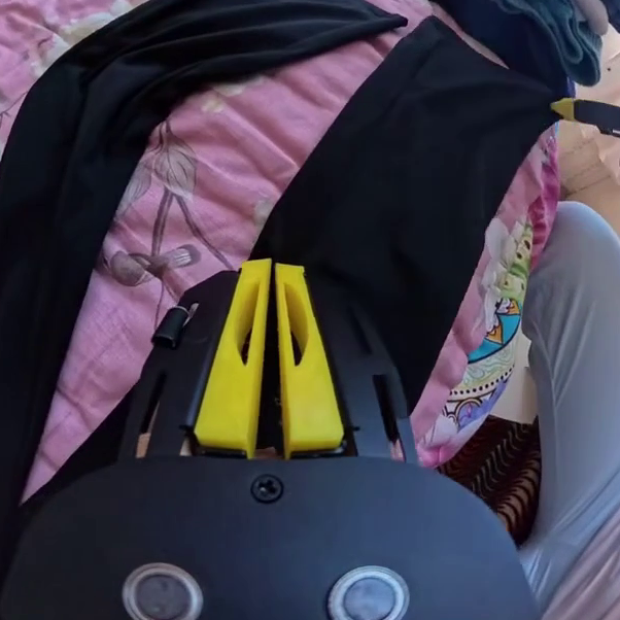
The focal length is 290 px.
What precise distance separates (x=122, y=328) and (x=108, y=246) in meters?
0.058

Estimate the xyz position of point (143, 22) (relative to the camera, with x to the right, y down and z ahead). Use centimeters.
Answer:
(-16.2, -28.3, 16.2)

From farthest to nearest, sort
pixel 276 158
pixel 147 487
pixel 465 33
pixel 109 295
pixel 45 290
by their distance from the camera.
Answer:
pixel 465 33
pixel 276 158
pixel 109 295
pixel 45 290
pixel 147 487

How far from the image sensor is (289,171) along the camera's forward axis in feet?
0.664

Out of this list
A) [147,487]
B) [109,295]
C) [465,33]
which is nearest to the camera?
[147,487]

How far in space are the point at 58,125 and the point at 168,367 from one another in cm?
24.7

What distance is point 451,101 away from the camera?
224mm

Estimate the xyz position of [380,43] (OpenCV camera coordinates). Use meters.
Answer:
(0.089, -0.289, 0.230)

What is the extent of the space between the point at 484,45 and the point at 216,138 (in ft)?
1.663

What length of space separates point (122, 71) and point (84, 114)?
0.054 metres

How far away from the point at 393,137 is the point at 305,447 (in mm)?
237

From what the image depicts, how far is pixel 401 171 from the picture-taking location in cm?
20.7

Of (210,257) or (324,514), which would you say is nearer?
(324,514)

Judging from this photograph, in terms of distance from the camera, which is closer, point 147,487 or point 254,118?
point 147,487

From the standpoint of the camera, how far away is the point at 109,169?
0.524ft

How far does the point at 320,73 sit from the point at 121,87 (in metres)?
0.179

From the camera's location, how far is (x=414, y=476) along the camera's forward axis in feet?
0.184

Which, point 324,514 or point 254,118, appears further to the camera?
point 254,118

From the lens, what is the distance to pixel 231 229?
7.47 inches

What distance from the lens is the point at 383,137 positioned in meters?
0.209

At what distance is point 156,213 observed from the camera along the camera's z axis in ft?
0.576

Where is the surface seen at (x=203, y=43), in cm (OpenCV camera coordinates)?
(-9.1, -23.4, 17.4)

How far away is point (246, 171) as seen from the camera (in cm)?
19.3
